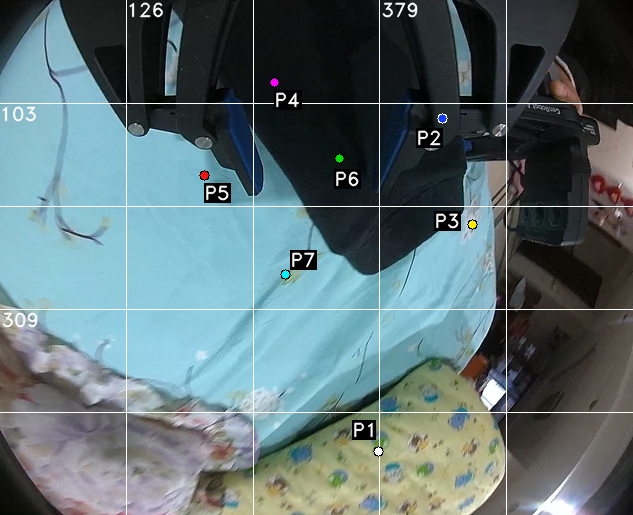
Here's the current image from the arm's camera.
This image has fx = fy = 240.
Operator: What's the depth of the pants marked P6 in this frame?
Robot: Measured from the camera, the pants marked P6 is 11.9 cm away.
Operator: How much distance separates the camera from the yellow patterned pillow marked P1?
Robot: The photo places the yellow patterned pillow marked P1 at a depth of 22.8 cm.
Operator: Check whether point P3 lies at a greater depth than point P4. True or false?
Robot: true
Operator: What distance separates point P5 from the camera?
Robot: Point P5 sits 11.9 cm from the camera.
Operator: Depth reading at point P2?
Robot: Point P2 lies at roughly 6.1 cm from the camera.
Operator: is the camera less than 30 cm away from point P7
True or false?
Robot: true
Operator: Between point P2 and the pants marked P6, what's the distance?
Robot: The vector from point P2 to the pants marked P6 has a length of 6.5 cm.
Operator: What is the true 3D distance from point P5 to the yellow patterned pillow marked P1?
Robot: The yellow patterned pillow marked P1 lies at a distance from point P5 of about 34.3 cm.
